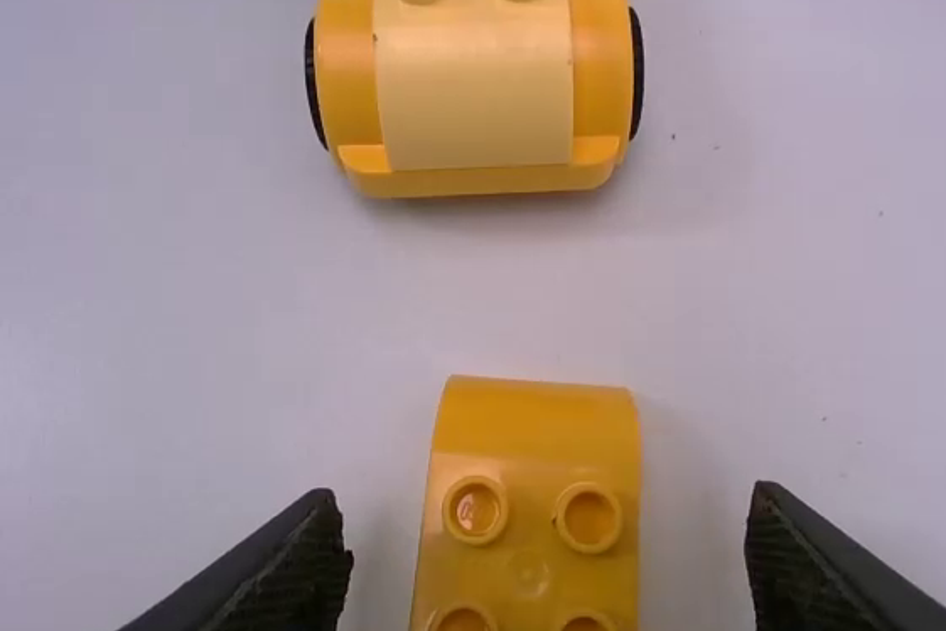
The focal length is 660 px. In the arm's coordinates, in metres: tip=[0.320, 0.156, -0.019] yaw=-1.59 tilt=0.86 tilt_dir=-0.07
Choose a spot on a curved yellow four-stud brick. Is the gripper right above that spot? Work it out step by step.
Curved yellow four-stud brick: at (528, 576)
Spot straight below the gripper: (546, 523)
Error right in the image ≈ -0.002 m
Error up in the image ≈ -0.007 m
Image right, in the arm's axes = (cos(yaw), sin(yaw)) = (cos(-1.59), sin(-1.59)) = (-0.019, -1.000)
Image up, in the arm's axes = (-sin(yaw), cos(yaw)) = (1.000, -0.019)
Move = error right · image right + error up · image up = -0.002 · (-0.019, -1.000) + (-0.007) · (1.000, -0.019) = (-0.007, 0.002) m
Goal = tip + move = (0.320, 0.156) + (-0.007, 0.002) = (0.313, 0.158) m
Distance to move = √((-0.007)² + 0.002²) = 0.007 m
Lined up (within 0.02 m)? 0.007 < 0.02, so yes
